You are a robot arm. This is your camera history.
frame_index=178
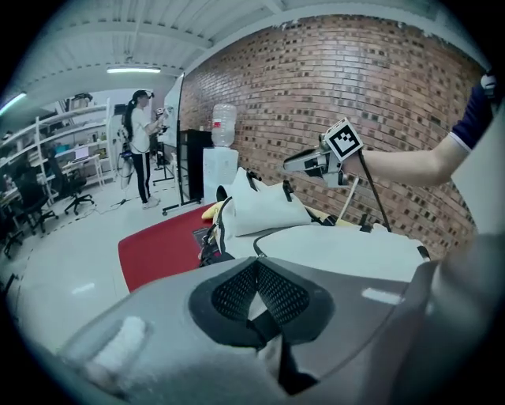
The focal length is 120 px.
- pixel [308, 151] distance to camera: 29.7 cm
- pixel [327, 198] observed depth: 92.8 cm
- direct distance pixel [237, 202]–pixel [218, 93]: 193.9 cm
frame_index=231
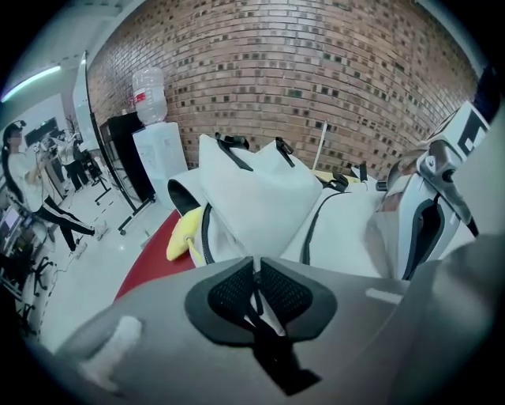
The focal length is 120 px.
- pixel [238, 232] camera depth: 12.0 cm
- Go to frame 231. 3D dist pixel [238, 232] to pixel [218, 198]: 4.1 cm
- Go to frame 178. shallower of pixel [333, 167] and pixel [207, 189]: Pixel [333, 167]
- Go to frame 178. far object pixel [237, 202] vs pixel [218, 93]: Pixel [218, 93]
